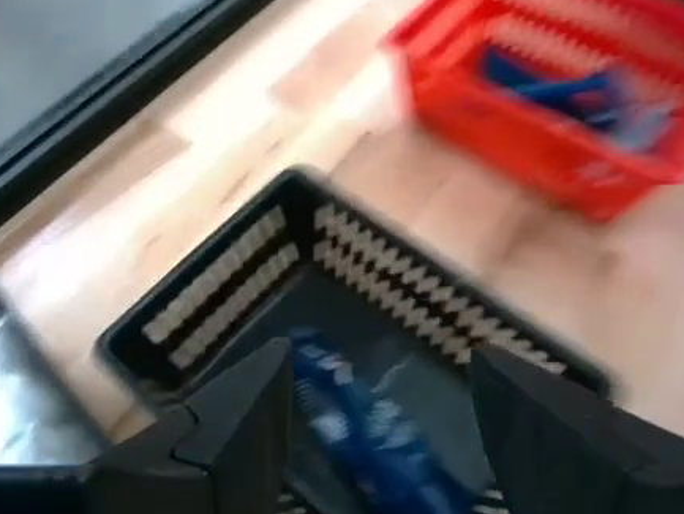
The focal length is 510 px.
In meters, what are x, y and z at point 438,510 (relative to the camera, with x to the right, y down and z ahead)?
(0.033, 0.088, 0.175)

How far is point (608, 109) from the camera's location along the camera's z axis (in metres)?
0.284

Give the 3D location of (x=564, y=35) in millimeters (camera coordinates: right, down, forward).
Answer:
(130, -129, 302)

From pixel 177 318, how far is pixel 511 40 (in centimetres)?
26.1

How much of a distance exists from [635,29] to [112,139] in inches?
11.91

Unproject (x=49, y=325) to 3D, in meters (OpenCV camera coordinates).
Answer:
(-0.144, 0.034, 0.248)

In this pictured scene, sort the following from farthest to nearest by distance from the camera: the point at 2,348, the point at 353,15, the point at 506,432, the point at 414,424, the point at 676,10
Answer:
the point at 353,15 → the point at 676,10 → the point at 414,424 → the point at 2,348 → the point at 506,432

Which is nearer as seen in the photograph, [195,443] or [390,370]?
[195,443]

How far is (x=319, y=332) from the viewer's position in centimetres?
23.8

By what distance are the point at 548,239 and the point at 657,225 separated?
5.7 centimetres

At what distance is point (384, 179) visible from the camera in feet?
0.934

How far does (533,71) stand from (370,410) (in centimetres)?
22.8

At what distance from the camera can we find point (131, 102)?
12.30 inches

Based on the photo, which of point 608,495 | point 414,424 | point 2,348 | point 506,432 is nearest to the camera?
point 608,495

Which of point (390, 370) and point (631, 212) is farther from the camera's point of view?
point (631, 212)

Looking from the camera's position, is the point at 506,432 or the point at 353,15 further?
the point at 353,15

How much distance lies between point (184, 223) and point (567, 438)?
0.788ft

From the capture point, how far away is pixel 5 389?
0.175 metres

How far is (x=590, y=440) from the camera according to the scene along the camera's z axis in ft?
0.212

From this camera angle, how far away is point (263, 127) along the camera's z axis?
1.009ft

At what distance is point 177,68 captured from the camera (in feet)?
1.078

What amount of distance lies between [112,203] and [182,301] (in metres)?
0.112

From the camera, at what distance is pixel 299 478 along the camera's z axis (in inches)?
8.12
